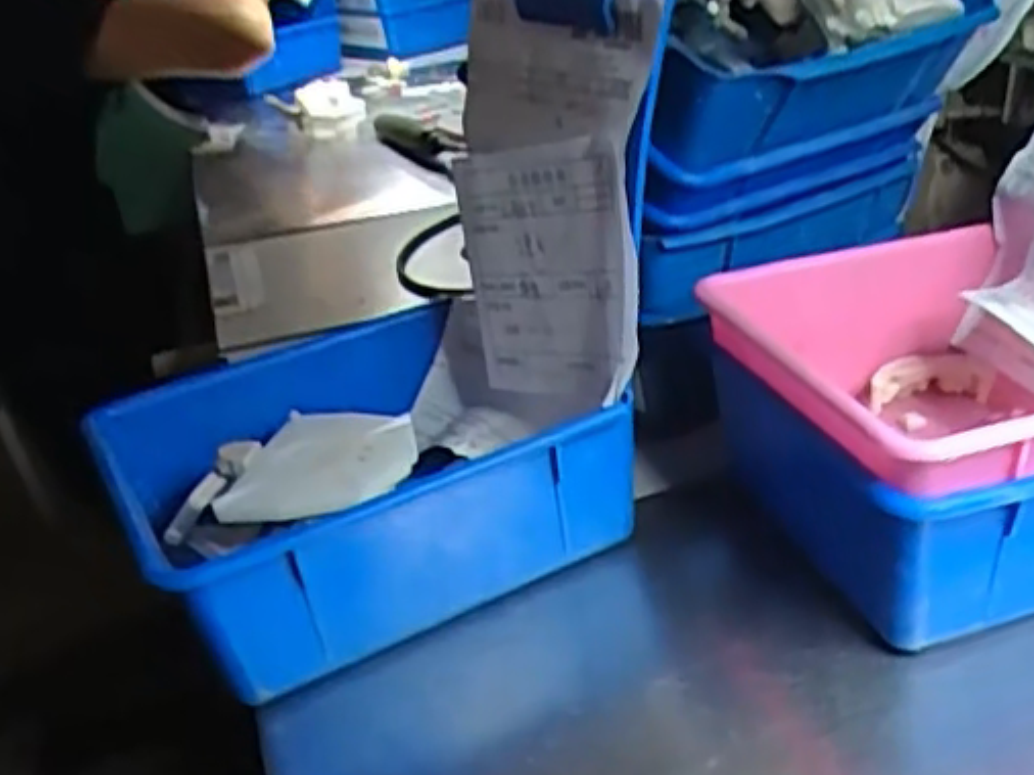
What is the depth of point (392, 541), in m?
0.41
